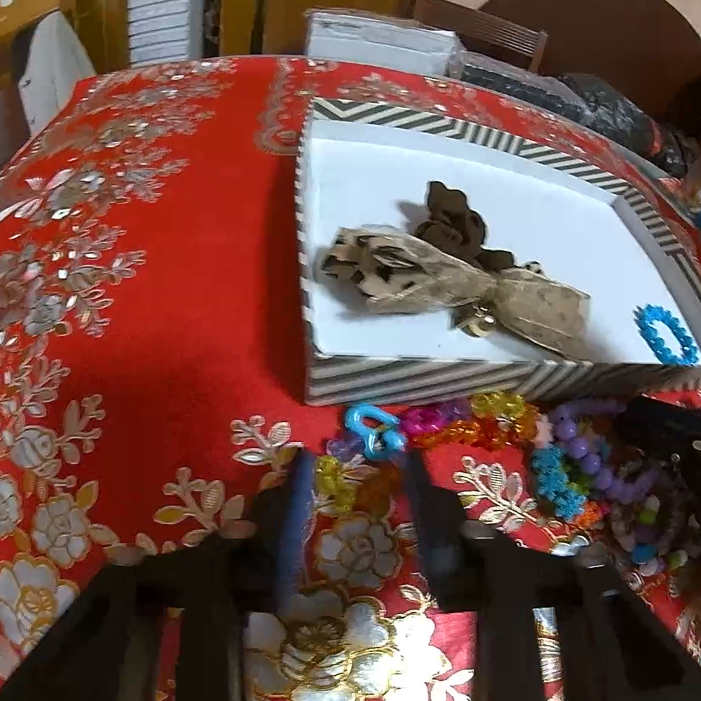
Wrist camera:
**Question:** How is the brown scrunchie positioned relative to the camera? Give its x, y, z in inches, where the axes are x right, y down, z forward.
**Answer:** (2.0, -2.8, 7.2)

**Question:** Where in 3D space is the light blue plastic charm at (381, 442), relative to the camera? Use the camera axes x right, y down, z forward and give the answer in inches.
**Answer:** (0.3, 1.1, 5.3)

